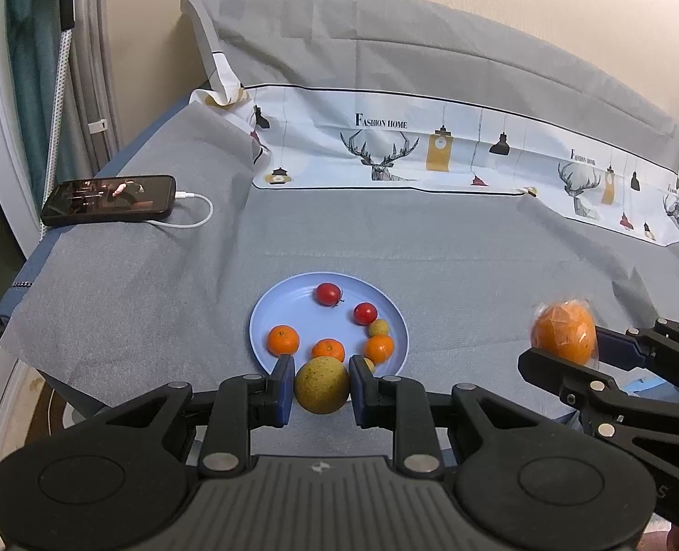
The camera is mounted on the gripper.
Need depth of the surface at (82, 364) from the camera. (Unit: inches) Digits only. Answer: 8.2
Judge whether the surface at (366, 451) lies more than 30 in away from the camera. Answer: No.
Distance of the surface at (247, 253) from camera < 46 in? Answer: Yes.
